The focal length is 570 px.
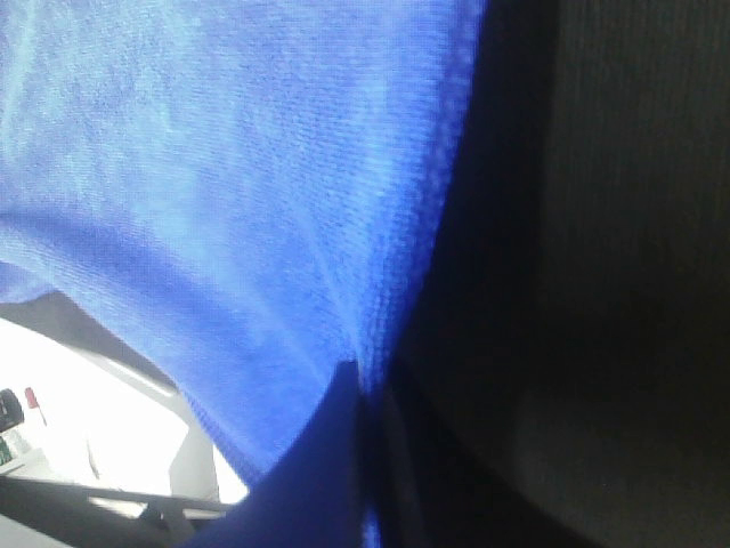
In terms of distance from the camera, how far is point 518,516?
64 millimetres

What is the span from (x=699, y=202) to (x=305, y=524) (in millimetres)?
83

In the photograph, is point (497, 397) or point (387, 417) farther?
point (497, 397)

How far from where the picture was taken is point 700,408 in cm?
11.1

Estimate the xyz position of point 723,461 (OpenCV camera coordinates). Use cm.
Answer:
(7.0, 4.0, 11.2)

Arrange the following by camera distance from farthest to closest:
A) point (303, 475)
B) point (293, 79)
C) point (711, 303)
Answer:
point (293, 79) > point (711, 303) > point (303, 475)

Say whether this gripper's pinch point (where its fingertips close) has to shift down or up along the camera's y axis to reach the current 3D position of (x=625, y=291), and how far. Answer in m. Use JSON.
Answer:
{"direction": "up", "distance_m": 0.024}

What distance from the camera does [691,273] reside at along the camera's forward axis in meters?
0.103

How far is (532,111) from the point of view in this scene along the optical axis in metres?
0.109

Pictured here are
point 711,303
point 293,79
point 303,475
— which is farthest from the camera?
point 293,79

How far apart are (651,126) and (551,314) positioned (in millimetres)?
42

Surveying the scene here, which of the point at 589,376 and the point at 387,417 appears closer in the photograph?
the point at 387,417

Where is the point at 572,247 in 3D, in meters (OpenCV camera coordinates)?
(0.041, -0.001, 0.113)

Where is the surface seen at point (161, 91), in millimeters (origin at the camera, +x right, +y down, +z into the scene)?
(-57, -46, 162)

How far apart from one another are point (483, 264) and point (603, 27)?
0.166 ft

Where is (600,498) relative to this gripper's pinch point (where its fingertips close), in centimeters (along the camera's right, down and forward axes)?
(5.3, 2.4, 0.9)

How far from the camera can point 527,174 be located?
113mm

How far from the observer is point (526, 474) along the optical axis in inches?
5.44

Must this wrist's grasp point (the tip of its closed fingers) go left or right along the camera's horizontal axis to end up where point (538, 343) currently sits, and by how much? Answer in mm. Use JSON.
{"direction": "right", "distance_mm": 37}

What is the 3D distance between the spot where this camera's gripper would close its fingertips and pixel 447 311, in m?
0.029

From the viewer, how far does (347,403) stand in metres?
0.094

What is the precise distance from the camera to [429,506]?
0.066 metres

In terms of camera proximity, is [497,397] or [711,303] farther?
[497,397]

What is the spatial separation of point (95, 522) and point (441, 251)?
0.362 metres

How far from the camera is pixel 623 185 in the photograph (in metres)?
0.104

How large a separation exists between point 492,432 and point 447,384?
1.5 cm
